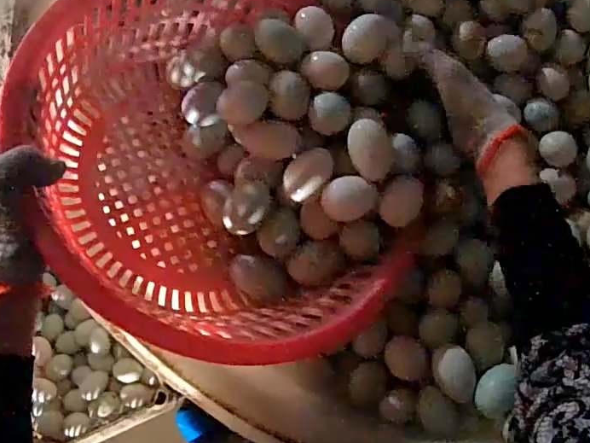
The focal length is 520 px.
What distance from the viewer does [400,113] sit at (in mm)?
497

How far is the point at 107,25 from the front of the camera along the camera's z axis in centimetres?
44.7

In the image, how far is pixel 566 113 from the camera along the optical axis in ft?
1.710

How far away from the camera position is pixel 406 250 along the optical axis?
19.28 inches

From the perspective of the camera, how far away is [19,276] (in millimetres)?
307

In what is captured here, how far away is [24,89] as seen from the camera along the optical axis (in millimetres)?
350

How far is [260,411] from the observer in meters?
0.445

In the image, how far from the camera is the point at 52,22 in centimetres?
36.6
